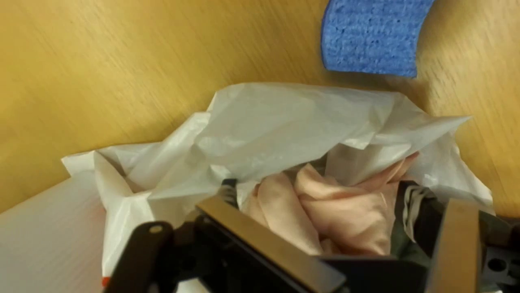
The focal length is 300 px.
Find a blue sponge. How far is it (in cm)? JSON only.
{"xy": [371, 27], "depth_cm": 19.9}
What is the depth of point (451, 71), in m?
0.216
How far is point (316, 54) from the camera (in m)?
0.231
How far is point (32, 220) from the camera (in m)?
0.258
